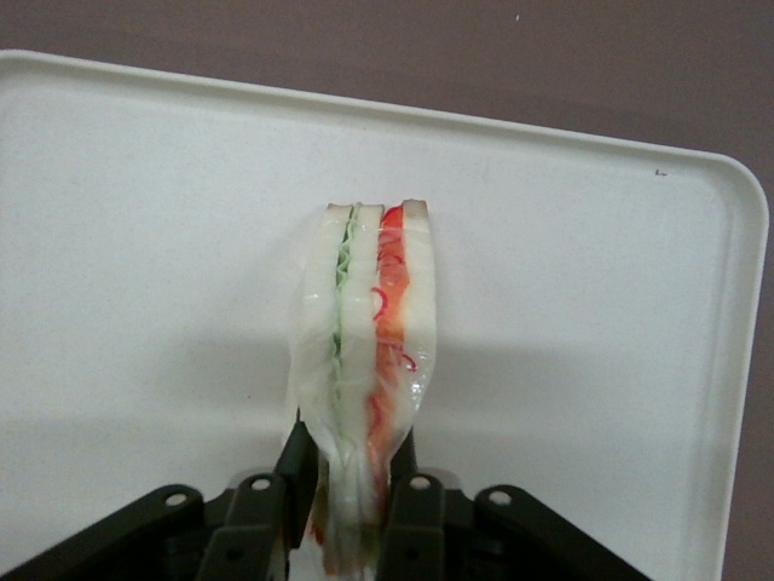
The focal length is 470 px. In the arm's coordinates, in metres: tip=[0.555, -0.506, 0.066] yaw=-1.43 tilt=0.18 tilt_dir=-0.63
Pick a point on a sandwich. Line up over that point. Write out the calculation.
Sandwich: at (364, 351)
Going straight down, the gripper lands at: (355, 447)
Offset right in the image ≈ 0.002 m
Offset up in the image ≈ 0.036 m
Image right, in the arm's axes = (cos(yaw), sin(yaw)) = (cos(-1.43), sin(-1.43)) = (0.140, -0.990)
Image up, in the arm's axes = (-sin(yaw), cos(yaw)) = (0.990, 0.140)
Move = offset right * image right + offset up * image up = 0.002 * (0.140, -0.990) + 0.036 * (0.990, 0.140) = (0.036, 0.003) m
Target = tip + move = (0.555, -0.506) + (0.036, 0.003) = (0.591, -0.503) m
Distance to move = sqrt(0.036^2 + 0.003^2) = 0.036 m
Lined up before the move (within 0.02 m)? 0.036 >= 0.02, so no
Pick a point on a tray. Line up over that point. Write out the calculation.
Tray: at (146, 268)
Going straight down, the gripper lands at: (355, 447)
Offset right in the image ≈ -0.089 m
Offset up in the image ≈ 0.065 m
Image right, in the arm's axes = (cos(yaw), sin(yaw)) = (cos(-1.43), sin(-1.43)) = (0.140, -0.990)
Image up, in the arm's axes = (-sin(yaw), cos(yaw)) = (0.990, 0.140)
Move = offset right * image right + offset up * image up = -0.089 * (0.140, -0.990) + 0.065 * (0.990, 0.140) = (0.052, 0.097) m
Target = tip + move = (0.555, -0.506) + (0.052, 0.097) = (0.607, -0.409) m
Distance to move = sqrt(0.052^2 + 0.097^2) = 0.110 m
Lined up before the move (within 0.02 m)? 0.110 >= 0.02, so no
